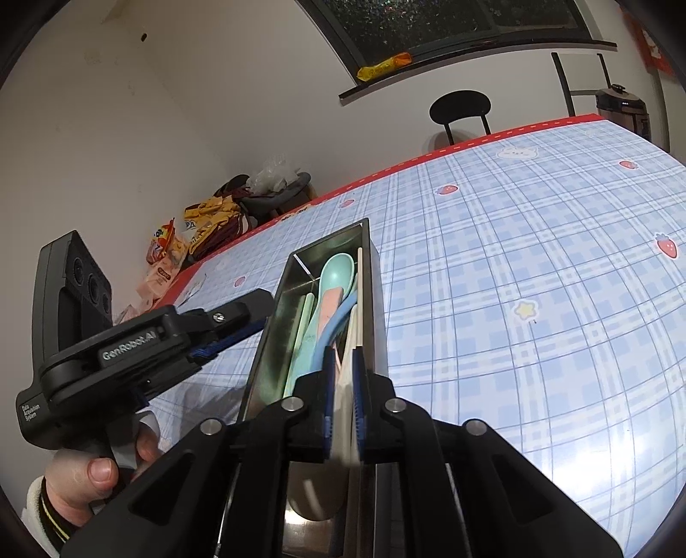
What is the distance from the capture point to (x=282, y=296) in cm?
23.8

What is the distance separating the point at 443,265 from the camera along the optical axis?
0.704 feet

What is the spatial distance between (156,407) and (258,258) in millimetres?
313

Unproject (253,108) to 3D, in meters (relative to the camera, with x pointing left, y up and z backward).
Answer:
(0.427, 0.864, -1.024)

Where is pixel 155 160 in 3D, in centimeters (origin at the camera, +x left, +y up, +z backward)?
(86.1, 57.9, -89.6)

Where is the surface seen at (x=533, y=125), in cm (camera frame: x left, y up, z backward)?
(-35.3, 29.3, -31.9)

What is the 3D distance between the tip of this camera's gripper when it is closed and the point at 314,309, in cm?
12.5

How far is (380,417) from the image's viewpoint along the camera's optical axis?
7.7 cm

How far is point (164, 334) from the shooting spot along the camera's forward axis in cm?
9.4

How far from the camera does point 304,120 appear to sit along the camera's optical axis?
1048 mm

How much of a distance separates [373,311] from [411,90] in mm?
1127

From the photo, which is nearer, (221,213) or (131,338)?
(131,338)

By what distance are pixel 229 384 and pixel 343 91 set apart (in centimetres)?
117.7

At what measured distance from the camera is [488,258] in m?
0.191

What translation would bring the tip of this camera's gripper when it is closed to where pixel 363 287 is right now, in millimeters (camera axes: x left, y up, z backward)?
(-14, 35, -55)

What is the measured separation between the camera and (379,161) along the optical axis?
1124mm

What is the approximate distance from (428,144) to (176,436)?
1.272 metres

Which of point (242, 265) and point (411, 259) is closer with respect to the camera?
point (411, 259)

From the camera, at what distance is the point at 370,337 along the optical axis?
150 mm

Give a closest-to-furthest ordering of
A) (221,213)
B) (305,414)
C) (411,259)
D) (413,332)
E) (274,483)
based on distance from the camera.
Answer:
(274,483) → (305,414) → (413,332) → (411,259) → (221,213)

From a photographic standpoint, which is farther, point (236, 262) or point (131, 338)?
point (236, 262)

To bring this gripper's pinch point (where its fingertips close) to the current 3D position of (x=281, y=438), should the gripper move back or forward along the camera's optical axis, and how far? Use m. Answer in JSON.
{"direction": "back", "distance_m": 0.065}

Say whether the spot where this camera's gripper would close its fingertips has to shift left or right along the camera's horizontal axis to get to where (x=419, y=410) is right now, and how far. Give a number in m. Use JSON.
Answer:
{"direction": "right", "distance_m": 0.024}

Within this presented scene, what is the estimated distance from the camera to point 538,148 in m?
0.263

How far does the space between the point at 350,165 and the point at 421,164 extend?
0.849m

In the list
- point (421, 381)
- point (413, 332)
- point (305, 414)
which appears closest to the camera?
point (305, 414)

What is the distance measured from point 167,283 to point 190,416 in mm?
714
